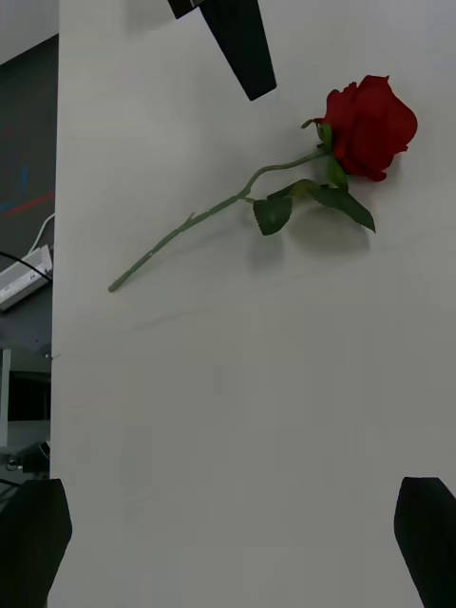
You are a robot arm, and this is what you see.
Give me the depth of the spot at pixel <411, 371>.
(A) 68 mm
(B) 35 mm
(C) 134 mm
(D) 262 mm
D
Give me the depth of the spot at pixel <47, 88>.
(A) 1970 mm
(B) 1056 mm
A
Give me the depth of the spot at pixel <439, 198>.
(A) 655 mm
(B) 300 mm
B
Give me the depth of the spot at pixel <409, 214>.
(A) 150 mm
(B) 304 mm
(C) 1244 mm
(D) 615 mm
B
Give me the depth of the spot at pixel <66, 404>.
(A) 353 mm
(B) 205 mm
A
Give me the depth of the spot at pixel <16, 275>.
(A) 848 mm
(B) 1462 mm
B
